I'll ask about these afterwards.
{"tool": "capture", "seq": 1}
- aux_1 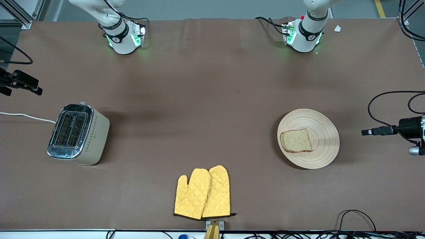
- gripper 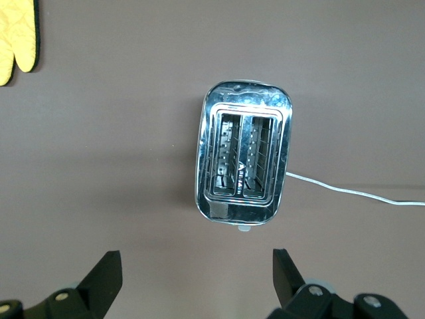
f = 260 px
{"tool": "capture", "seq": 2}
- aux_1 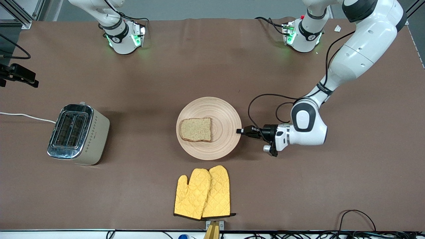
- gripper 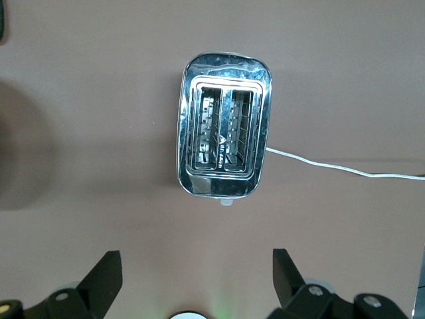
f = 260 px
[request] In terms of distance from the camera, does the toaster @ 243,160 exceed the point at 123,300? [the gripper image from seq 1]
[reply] no
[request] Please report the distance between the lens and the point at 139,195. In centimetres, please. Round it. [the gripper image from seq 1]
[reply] 63 centimeters
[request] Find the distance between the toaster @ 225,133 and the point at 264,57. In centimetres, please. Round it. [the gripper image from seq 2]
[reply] 26 centimeters
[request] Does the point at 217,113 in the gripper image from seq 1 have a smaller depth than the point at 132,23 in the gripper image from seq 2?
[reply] yes
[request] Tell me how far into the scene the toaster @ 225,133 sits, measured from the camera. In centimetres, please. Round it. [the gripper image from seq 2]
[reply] 44 centimeters
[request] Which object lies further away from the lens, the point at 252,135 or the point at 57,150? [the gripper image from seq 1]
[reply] the point at 57,150
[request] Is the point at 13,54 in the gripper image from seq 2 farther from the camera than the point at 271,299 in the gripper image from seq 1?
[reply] no
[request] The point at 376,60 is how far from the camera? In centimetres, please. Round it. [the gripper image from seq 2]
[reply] 60 centimeters
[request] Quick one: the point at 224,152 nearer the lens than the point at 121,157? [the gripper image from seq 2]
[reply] yes
